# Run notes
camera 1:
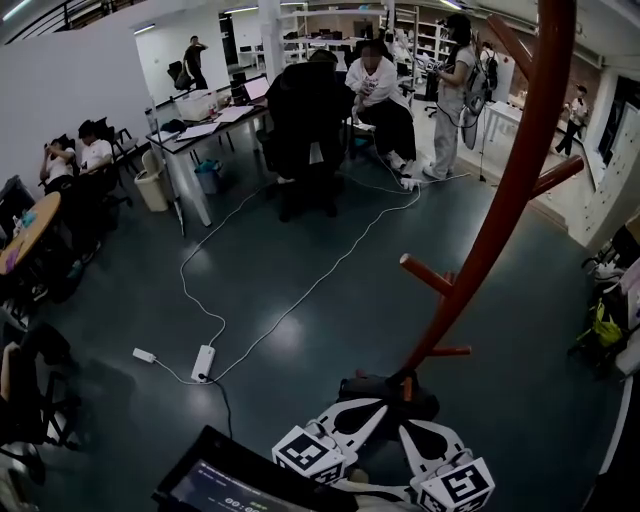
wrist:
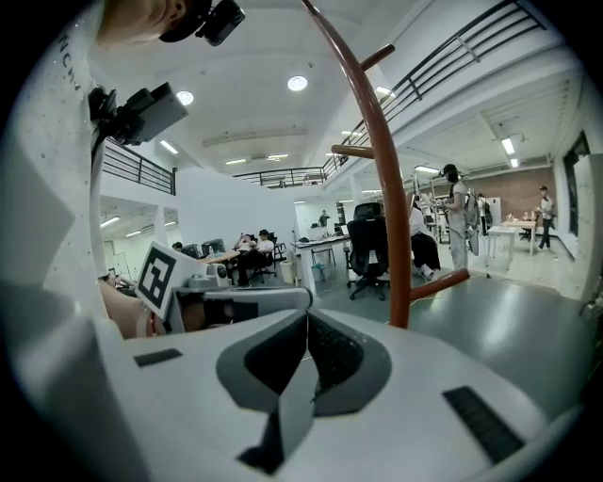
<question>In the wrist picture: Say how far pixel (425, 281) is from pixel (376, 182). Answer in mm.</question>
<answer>4583 mm</answer>
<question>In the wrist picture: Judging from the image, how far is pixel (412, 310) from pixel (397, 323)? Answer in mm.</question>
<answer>1604 mm</answer>
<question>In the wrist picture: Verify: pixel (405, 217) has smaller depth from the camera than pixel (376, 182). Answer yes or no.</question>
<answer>yes</answer>
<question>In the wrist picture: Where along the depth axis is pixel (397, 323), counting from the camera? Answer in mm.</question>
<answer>173 mm</answer>
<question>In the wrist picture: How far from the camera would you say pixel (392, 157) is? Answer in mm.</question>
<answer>152 mm</answer>
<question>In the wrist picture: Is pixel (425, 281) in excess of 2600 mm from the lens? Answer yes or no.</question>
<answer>no</answer>
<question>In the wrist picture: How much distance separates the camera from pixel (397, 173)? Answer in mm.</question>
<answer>155 mm</answer>
